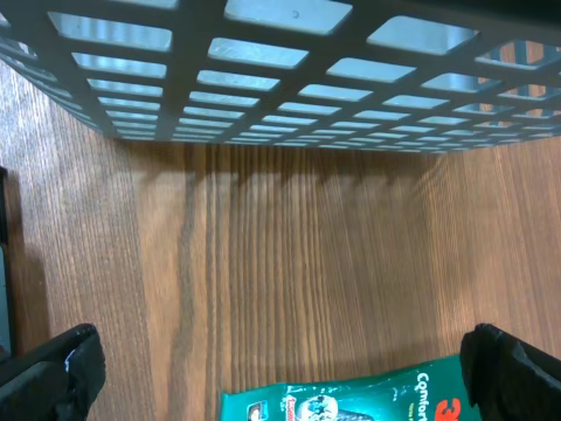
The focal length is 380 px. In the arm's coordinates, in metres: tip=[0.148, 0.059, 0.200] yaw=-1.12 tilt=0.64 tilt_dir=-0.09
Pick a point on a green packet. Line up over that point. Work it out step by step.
Green packet: at (417, 393)
Spot straight below the gripper: (184, 275)
Offset right in the picture ≈ 0.208 m
Offset up in the picture ≈ -0.110 m
Picture right, in the arm's axes = (cos(yaw), sin(yaw)) = (cos(-1.12), sin(-1.12)) = (0.436, -0.900)
Picture up, in the arm's axes = (-sin(yaw), cos(yaw)) = (0.900, 0.436)
Move = offset right × picture right + offset up × picture up = 0.208 × (0.436, -0.900) + (-0.110) × (0.900, 0.436) = (-0.008, -0.235) m
Goal = tip + move = (0.148, 0.059) + (-0.008, -0.235) = (0.140, -0.176) m
Distance to move = √((-0.008)² + (-0.235)²) = 0.235 m
Lined up to begin with (within 0.02 m)? 0.235 ≥ 0.02, so no
